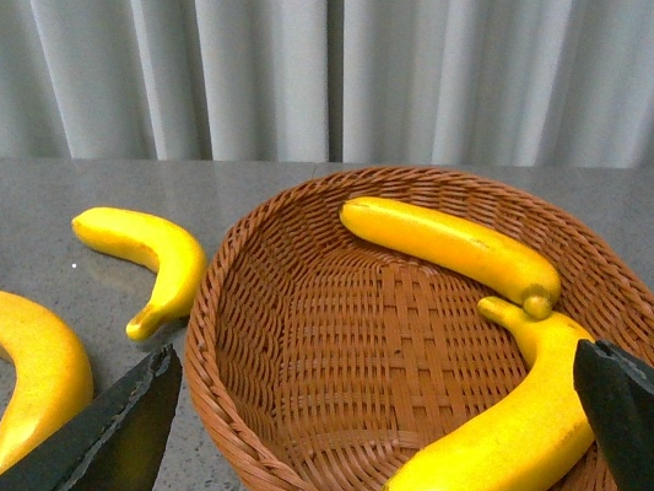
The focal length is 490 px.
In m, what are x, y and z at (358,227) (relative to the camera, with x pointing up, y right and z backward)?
(0.015, 0.026, -0.406)

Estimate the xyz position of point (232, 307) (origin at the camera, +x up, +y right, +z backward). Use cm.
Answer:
(-3.8, -5.8, -30.0)

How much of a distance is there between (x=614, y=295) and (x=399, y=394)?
0.471 ft

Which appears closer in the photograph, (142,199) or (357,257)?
(357,257)

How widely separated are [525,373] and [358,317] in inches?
4.51

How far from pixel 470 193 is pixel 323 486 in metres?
0.268

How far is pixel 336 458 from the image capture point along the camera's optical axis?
251 mm

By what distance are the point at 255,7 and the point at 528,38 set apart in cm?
33.4

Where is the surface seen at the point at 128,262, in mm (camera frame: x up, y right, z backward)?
(-15, -178, -435)

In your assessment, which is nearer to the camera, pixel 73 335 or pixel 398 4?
pixel 73 335

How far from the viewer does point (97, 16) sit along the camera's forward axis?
60.7 cm

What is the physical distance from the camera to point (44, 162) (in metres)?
0.652

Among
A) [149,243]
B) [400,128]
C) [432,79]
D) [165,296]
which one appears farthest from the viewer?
[400,128]

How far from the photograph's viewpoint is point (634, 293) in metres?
0.283

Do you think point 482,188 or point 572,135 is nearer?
point 482,188

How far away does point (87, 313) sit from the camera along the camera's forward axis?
1.214 feet

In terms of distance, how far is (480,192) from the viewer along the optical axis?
407mm

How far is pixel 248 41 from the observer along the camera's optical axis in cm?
61.4

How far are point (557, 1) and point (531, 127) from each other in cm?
14.6

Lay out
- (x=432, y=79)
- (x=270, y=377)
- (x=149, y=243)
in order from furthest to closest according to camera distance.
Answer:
(x=432, y=79) → (x=149, y=243) → (x=270, y=377)

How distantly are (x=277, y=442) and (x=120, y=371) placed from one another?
127 millimetres

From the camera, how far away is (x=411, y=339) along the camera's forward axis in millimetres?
329

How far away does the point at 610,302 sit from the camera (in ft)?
0.973
